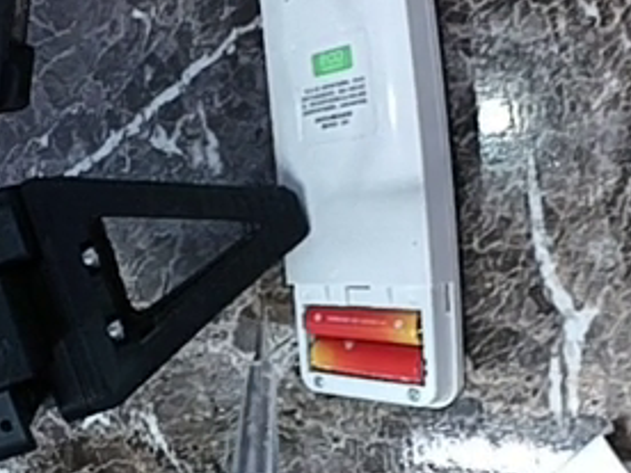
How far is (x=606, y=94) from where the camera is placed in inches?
7.28

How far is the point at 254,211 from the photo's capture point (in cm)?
22.4

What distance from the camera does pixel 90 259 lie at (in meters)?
0.213

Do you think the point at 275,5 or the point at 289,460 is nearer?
the point at 275,5

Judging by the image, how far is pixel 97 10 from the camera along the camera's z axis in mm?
325

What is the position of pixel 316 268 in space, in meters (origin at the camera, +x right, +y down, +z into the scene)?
(0.000, 0.009, 0.232)

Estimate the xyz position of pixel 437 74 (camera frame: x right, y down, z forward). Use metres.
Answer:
(0.033, -0.044, 0.207)

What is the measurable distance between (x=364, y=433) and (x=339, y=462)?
0.016 m

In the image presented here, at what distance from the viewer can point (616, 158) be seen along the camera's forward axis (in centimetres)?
18.5

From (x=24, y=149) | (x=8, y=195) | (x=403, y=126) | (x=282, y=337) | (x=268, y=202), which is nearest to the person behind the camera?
(x=8, y=195)

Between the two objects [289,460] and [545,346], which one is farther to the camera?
[289,460]

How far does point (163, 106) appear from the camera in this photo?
299 millimetres

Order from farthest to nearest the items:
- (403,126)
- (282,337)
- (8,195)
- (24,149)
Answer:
(24,149) → (282,337) → (403,126) → (8,195)

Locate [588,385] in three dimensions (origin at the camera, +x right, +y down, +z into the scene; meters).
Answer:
(0.072, 0.038, 0.194)

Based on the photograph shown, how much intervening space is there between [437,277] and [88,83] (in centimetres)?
20.0

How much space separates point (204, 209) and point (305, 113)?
0.041 metres

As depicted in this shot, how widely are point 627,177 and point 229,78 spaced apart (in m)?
0.146

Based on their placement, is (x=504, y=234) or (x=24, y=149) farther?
(x=24, y=149)

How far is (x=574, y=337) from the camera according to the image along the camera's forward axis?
19.6cm

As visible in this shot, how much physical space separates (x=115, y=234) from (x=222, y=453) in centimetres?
10.5

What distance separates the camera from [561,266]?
19.8 cm

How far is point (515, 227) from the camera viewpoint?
0.206m

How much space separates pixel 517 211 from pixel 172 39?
0.156 metres
